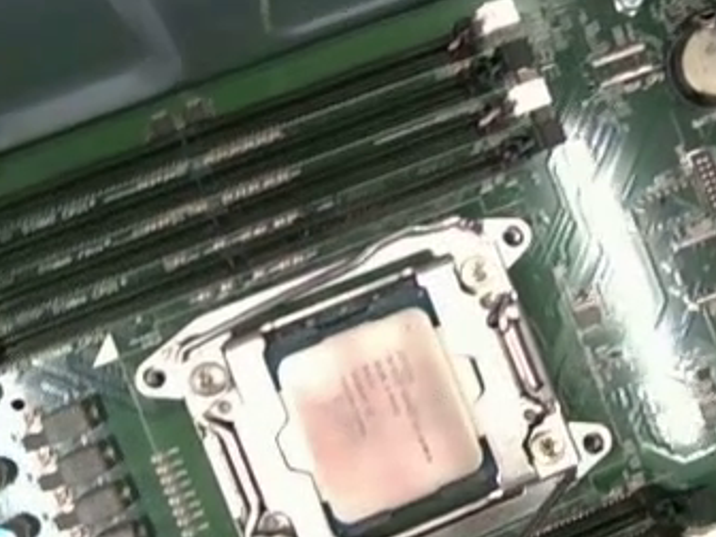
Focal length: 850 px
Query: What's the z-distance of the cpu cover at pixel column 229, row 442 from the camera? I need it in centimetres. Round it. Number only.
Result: 20
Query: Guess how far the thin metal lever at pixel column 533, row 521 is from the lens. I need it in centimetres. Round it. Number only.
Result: 21
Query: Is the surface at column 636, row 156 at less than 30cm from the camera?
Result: Yes.
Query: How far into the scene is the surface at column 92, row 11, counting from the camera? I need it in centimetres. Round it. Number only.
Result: 16
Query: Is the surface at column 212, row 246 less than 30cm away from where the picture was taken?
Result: Yes.
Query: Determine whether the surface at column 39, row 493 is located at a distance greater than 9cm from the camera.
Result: Yes.
